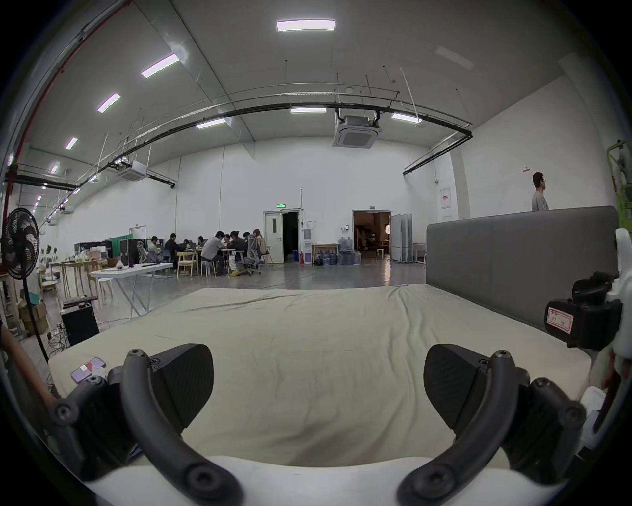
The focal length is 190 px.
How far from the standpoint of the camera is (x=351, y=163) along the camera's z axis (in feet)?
23.447

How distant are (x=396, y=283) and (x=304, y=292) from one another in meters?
3.039

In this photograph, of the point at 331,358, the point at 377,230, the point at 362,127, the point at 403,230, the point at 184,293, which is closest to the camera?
the point at 331,358

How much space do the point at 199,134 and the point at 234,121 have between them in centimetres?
217.1

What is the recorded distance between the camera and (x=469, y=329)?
58.4 cm

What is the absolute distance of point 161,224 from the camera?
22.485ft

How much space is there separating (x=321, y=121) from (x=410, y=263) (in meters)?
6.229

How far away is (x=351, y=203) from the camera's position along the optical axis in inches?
286.36

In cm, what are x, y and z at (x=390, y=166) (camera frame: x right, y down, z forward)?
(323.1, -381.3, 719.6)

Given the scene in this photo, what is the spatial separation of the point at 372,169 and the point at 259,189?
4759 millimetres

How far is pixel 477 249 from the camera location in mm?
824

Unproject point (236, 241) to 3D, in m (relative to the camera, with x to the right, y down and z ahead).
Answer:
(-2.163, -0.318, 4.763)

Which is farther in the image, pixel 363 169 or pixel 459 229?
pixel 363 169

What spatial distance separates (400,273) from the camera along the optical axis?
15.463 feet

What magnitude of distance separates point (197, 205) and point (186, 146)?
9.322ft

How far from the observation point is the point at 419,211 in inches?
290.33

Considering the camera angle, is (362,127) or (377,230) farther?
(377,230)

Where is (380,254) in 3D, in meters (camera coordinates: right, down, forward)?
(2.902, 0.049, 8.141)

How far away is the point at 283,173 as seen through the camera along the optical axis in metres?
7.080

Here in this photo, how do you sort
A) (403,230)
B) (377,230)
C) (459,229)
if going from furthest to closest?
1. (377,230)
2. (403,230)
3. (459,229)

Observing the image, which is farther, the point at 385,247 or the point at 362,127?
the point at 385,247

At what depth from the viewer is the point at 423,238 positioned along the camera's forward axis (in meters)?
7.422

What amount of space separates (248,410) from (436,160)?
10.032 m
